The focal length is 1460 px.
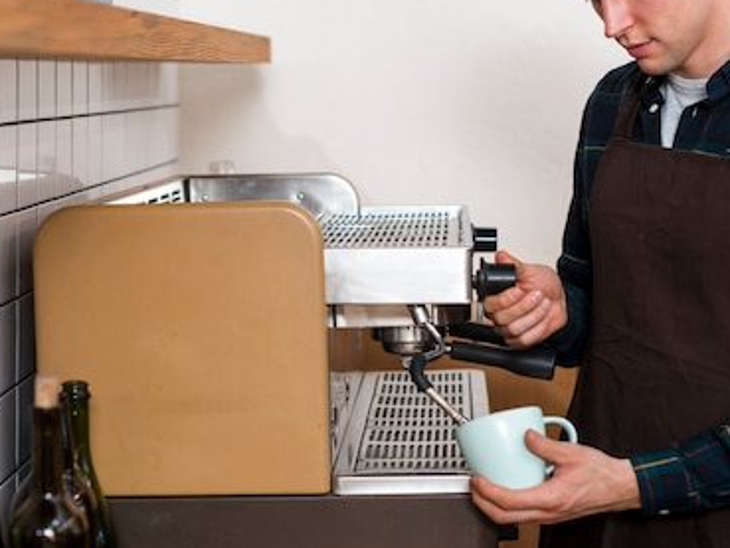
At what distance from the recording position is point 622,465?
163 cm

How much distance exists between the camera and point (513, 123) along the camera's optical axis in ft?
8.62

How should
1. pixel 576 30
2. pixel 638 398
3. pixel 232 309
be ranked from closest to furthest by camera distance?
pixel 232 309, pixel 638 398, pixel 576 30

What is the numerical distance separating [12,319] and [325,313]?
0.37 metres

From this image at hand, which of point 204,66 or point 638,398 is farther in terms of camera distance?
point 204,66

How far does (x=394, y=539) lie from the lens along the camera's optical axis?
1.53 metres

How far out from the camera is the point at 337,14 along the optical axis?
2636 mm

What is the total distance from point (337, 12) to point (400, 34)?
0.40ft

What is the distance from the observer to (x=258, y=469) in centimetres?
152

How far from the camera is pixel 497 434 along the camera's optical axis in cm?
153

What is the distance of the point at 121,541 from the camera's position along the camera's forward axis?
60.2 inches

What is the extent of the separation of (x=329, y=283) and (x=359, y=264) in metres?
0.04

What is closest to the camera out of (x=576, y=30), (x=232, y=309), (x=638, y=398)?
(x=232, y=309)

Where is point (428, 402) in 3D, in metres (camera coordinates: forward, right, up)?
(1.94, 0.08, -0.17)

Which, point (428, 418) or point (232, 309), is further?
point (428, 418)

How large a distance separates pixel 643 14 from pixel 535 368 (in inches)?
16.7

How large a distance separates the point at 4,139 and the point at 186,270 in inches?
10.9

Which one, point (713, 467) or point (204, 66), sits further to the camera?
point (204, 66)

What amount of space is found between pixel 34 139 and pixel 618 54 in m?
1.23

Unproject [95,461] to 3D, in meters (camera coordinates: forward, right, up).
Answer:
(1.52, -0.28, -0.20)

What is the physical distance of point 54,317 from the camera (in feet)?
4.93

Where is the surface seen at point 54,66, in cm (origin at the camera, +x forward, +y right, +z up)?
(177, -38, 25)

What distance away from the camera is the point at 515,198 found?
8.67 ft
